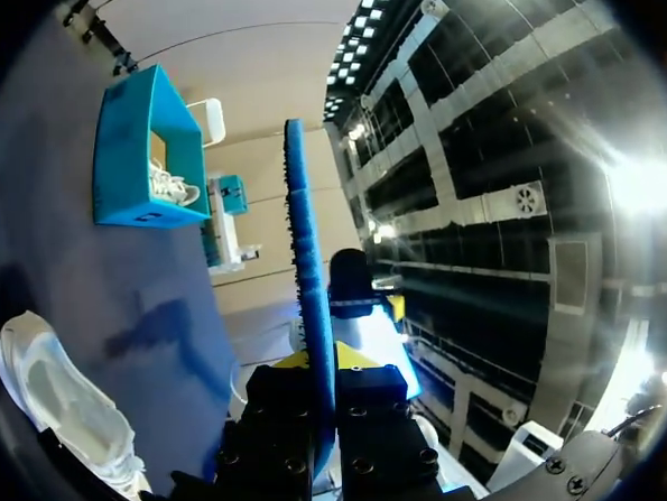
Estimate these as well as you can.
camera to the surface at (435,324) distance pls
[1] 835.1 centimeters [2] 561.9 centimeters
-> [2]
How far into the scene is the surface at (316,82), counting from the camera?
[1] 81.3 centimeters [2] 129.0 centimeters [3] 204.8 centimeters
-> [3]
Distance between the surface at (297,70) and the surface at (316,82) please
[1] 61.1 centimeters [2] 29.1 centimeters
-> [2]
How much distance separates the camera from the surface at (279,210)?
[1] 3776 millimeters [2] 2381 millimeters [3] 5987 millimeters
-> [2]
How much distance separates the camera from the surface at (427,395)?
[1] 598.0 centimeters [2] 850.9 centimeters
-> [1]
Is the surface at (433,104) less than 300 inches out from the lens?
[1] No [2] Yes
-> [2]
